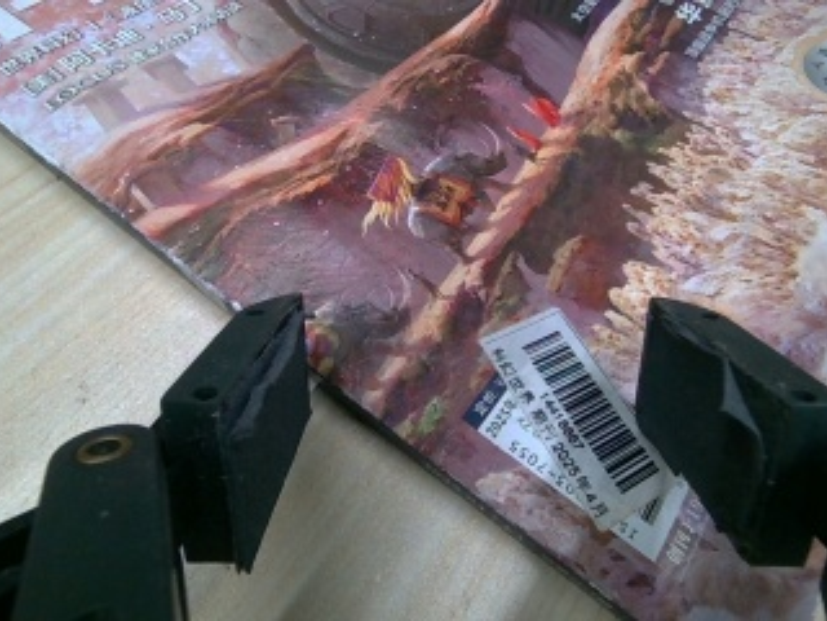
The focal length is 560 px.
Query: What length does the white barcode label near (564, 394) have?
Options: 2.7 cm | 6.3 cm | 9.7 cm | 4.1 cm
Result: 4.1 cm
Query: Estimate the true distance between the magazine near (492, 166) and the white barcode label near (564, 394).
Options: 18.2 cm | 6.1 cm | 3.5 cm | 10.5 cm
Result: 6.1 cm
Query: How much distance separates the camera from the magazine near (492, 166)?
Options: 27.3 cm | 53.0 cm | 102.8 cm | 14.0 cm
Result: 14.0 cm
